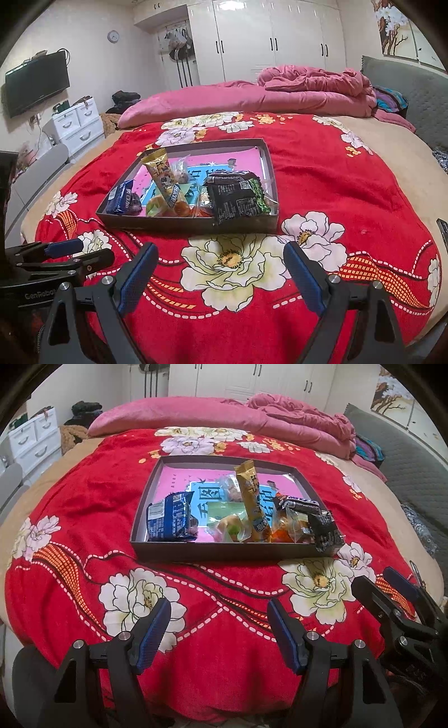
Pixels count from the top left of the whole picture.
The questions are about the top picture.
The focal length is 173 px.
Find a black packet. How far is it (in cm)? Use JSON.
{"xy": [236, 197], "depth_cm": 19.4}
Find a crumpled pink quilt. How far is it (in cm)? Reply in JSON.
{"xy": [313, 86], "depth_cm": 62.7}
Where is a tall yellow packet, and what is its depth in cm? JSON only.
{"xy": [162, 175], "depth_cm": 23.1}
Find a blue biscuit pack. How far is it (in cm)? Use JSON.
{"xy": [121, 197], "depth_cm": 24.4}
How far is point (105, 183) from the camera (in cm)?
37.1
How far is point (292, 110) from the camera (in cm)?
63.9
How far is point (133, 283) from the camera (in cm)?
7.2
